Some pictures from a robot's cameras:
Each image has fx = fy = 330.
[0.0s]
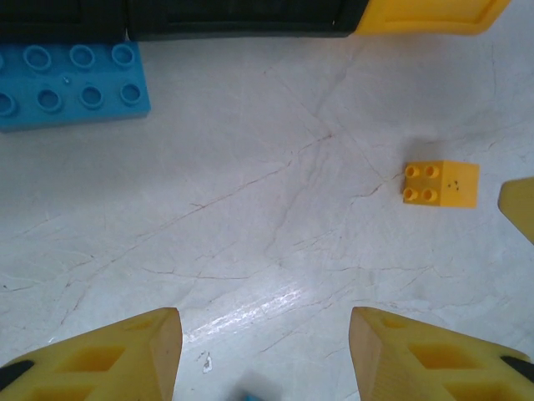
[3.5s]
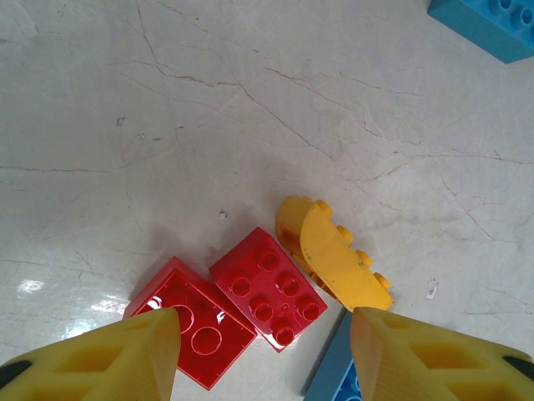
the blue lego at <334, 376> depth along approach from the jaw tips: 4 centimetres
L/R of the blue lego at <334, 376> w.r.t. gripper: Right
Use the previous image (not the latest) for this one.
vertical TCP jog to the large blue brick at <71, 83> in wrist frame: 6 centimetres up
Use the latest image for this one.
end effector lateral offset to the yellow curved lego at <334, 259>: 3 centimetres right
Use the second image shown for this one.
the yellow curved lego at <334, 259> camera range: 14 centimetres
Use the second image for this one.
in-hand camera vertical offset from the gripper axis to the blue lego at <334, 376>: 8 centimetres down
